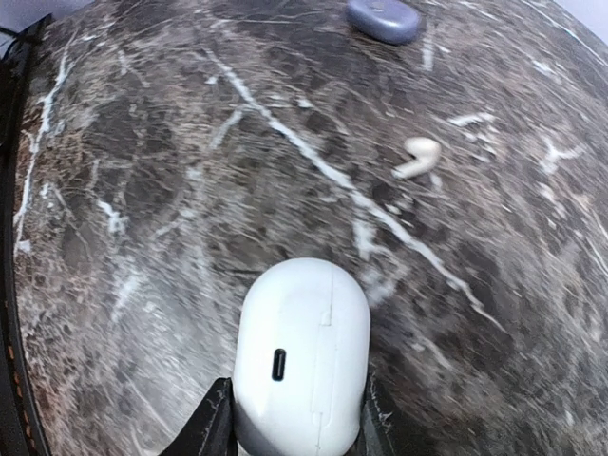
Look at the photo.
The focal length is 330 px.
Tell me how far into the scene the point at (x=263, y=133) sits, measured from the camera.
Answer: It's about 7.3 in away.
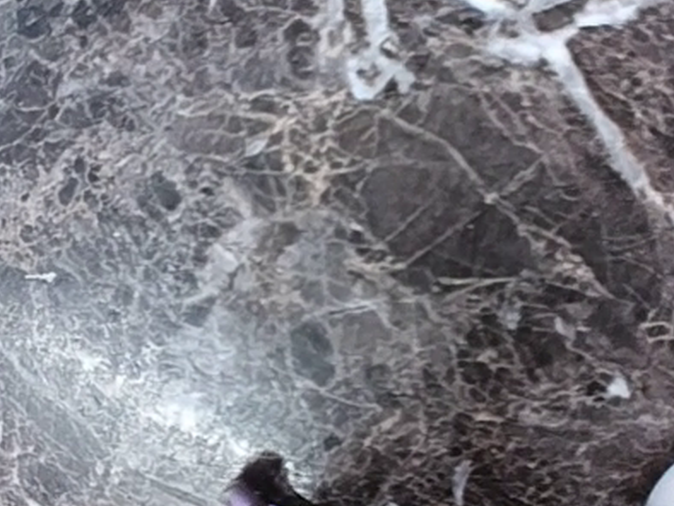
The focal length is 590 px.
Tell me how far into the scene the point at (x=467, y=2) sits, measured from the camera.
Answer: It's about 3.6 in away.
